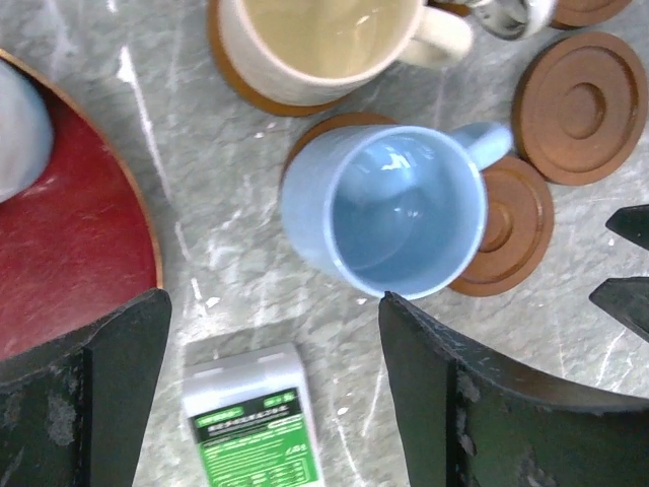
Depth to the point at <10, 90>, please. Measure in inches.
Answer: Roughly 7.8 inches.
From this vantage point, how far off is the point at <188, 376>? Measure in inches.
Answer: Roughly 11.8 inches.
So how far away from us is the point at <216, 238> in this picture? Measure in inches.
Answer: Roughly 11.9 inches.
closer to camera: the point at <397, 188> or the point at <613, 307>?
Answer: The point at <613, 307>.
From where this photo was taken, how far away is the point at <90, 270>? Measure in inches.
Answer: Roughly 11.1 inches.
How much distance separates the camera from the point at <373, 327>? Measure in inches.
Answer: Roughly 13.7 inches.
